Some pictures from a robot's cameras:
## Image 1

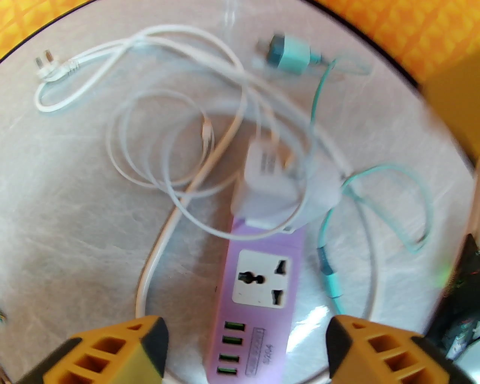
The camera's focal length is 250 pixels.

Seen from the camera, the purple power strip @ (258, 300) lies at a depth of 14.4 cm.
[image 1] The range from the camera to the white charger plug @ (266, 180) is 11.4 cm.
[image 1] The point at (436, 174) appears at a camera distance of 25.1 cm.
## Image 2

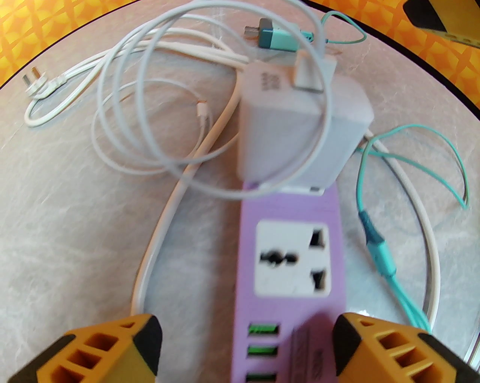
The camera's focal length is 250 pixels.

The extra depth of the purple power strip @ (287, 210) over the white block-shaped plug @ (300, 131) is 2.9 cm.
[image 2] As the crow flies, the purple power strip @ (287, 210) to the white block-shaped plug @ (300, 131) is 4.1 cm.
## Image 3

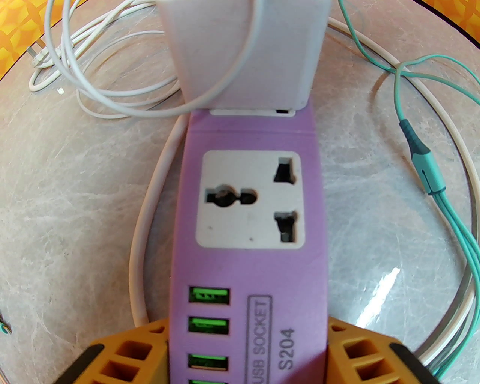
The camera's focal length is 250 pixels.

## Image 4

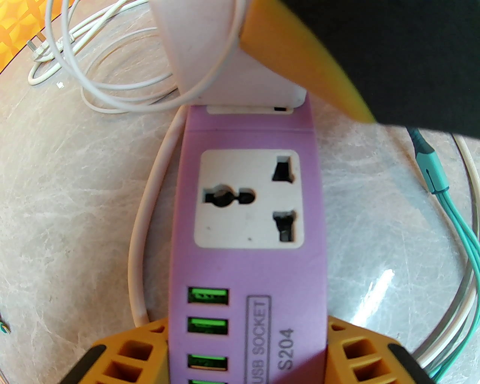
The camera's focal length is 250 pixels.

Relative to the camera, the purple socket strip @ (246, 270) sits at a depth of 7.2 cm.
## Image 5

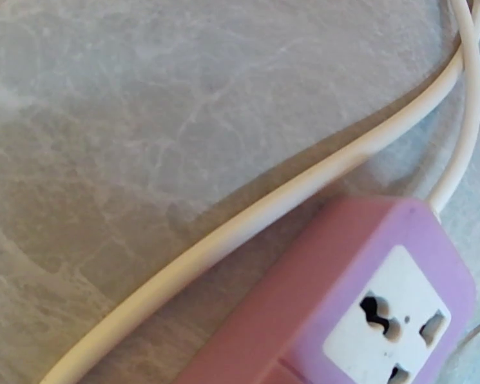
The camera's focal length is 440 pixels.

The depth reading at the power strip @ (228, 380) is 9.2 cm.
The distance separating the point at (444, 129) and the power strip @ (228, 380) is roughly 12.1 cm.
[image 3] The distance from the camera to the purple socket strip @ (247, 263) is 7.2 cm.
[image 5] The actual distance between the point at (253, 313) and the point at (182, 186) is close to 3.7 cm.
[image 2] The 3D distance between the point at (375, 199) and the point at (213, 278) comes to 11.8 cm.
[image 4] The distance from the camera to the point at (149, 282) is 10.2 cm.
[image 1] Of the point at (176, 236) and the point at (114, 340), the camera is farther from the point at (176, 236).
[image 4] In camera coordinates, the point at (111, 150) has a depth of 12.6 cm.
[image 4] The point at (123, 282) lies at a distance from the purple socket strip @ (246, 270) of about 6.6 cm.
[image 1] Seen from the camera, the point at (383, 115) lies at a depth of 26.3 cm.
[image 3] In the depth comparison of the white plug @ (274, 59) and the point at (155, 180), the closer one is the white plug @ (274, 59).
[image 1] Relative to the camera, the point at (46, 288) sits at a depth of 14.4 cm.
